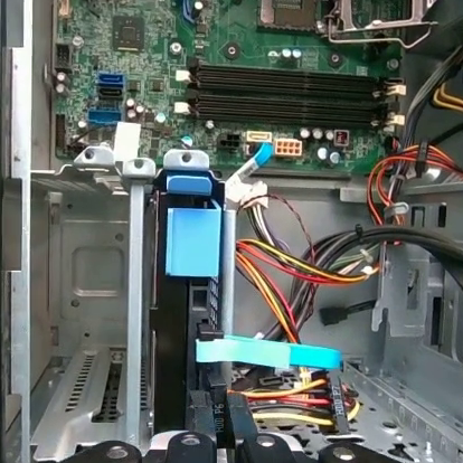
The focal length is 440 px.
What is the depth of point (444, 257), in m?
0.25
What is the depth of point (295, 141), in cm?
30.2
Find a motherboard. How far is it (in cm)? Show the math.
Position in the image: (214, 56)
Edges: (55, 71), (398, 71)
Apparent size = 398 - 55 = 343 px
Real size ~ 24.1 cm
Depth = focal length * real size / apparent size = 440 * 24.1 / 343 = 30.9 cm
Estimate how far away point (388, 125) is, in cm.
31.4
